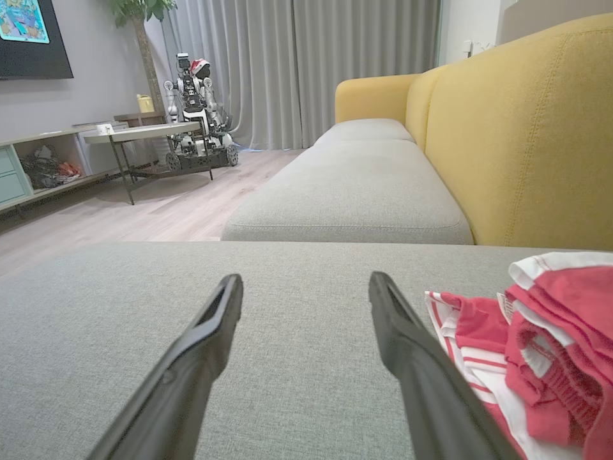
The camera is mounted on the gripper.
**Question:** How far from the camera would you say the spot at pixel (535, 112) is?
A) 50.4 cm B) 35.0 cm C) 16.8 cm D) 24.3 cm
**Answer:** A

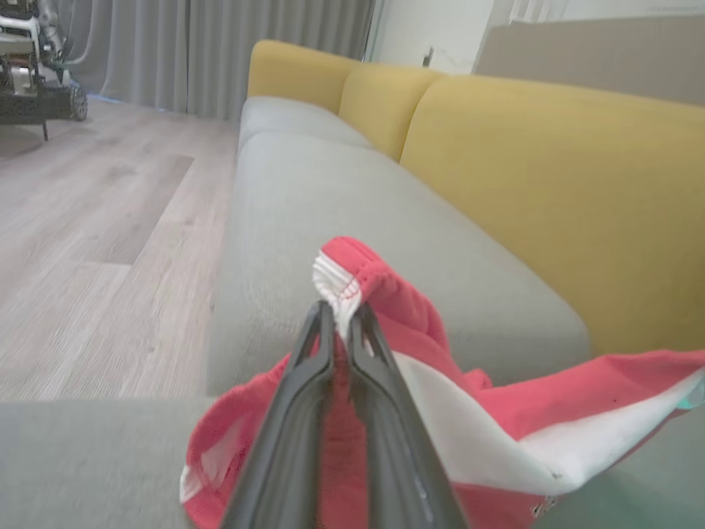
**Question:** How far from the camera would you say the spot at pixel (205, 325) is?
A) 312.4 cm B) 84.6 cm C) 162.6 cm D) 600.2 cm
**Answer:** B

